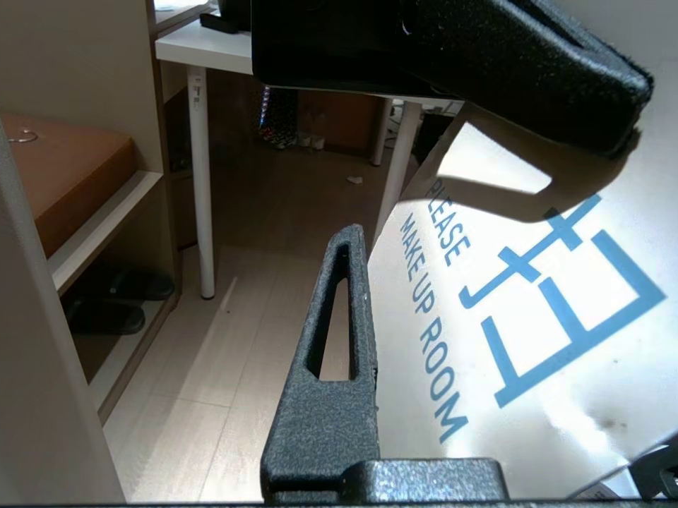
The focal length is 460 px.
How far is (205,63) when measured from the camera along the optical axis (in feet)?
3.03

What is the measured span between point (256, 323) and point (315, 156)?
1.15 meters

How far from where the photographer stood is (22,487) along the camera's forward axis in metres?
0.42

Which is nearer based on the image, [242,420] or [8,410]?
[8,410]

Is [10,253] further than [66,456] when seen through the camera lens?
No

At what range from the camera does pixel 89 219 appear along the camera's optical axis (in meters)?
0.93

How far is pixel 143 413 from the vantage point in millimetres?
1076

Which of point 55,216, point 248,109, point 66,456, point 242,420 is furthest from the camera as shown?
point 248,109

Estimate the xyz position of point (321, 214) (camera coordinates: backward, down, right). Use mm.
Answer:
(-1888, -157, -66)

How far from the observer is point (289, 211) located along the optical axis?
1858 mm

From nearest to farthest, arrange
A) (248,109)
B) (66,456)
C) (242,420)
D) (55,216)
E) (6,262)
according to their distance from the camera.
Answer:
1. (6,262)
2. (66,456)
3. (55,216)
4. (242,420)
5. (248,109)

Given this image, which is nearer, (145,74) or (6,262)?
(6,262)

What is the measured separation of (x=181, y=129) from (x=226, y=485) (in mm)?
871

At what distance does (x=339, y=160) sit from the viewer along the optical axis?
7.558 ft

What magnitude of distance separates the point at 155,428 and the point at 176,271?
45.0cm

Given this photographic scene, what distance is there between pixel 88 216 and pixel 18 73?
0.37m

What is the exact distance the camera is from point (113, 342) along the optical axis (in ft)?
3.75

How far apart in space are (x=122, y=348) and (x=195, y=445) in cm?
30.5

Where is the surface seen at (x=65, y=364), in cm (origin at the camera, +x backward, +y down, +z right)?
(-45.4, 11.0, -27.0)

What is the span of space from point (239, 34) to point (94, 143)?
1.288ft

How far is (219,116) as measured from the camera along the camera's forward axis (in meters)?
1.91

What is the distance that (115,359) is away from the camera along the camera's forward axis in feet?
3.63

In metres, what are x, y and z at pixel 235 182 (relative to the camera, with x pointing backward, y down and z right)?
(-1.945, -0.298, -0.430)
